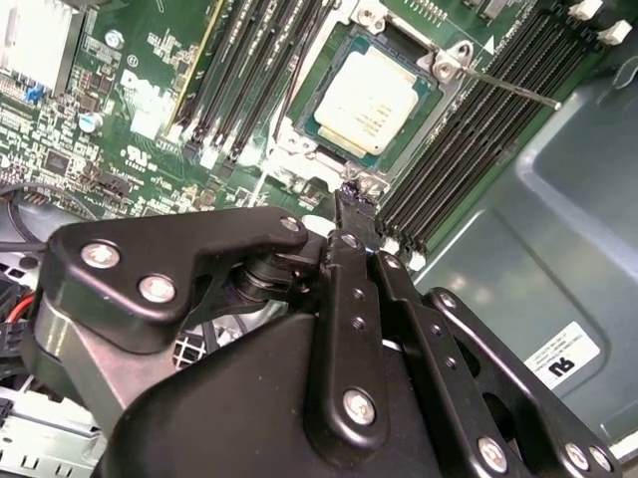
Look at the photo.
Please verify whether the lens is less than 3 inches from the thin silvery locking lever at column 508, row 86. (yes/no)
No.
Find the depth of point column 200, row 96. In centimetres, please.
Estimated at 19.8 centimetres.
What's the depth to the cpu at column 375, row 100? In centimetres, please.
About 19.8 centimetres.
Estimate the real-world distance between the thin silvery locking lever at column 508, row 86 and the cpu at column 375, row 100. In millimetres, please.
~63 millimetres
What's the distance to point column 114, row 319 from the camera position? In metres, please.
It's about 0.064 metres away.
